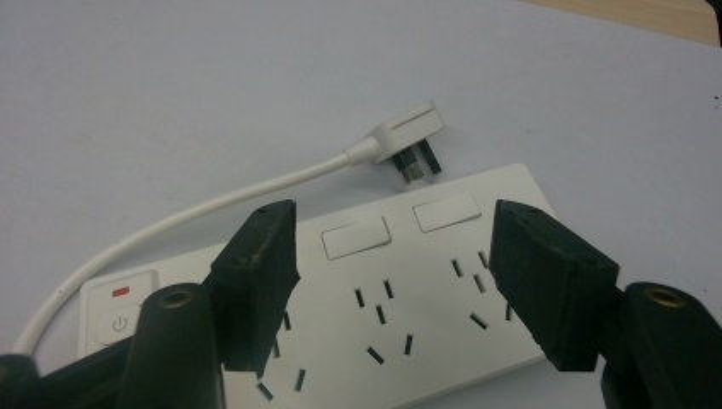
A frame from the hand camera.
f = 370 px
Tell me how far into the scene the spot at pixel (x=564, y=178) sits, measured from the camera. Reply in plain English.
From the viewpoint of this photo, the spot at pixel (x=564, y=178) is 20.7 cm away.

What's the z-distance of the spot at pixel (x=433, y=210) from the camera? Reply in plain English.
From the lens, the spot at pixel (x=433, y=210) is about 17.1 cm away.

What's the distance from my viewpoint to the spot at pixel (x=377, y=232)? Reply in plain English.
Relative to the camera, the spot at pixel (x=377, y=232) sits at a depth of 16.6 cm.

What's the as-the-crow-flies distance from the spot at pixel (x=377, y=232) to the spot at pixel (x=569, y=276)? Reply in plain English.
The spot at pixel (x=377, y=232) and the spot at pixel (x=569, y=276) are 10.1 cm apart.

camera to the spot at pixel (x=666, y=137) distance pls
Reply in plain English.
Seen from the camera, the spot at pixel (x=666, y=137) lies at a depth of 21.8 cm.

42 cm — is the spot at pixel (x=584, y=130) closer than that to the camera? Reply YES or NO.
YES

